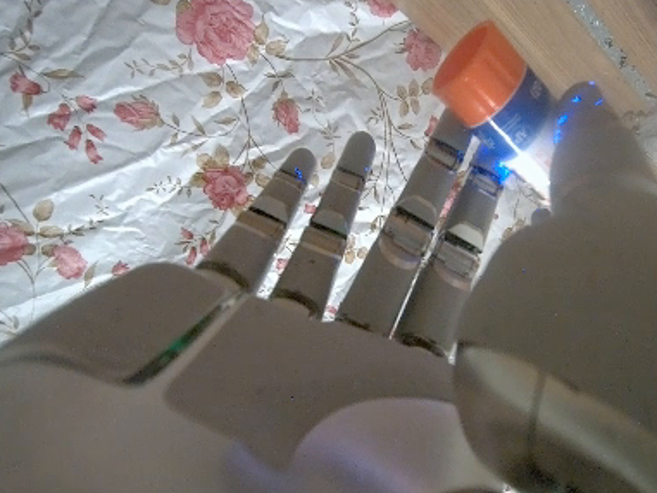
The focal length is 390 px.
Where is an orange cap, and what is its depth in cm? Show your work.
Position in the image: (483, 69)
Opposite edges: (453, 47), (505, 103)
Size in the image = √((505 − 453)² + (103 − 47)²) = 76 px
Physical size ≈ 2.3 cm
Depth = focal length × physical size ÷ size in the image = 390 × 2.3 ÷ 76 = 11.8 cm
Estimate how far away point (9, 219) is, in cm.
41.7
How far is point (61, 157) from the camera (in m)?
0.42
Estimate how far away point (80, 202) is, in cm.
44.0
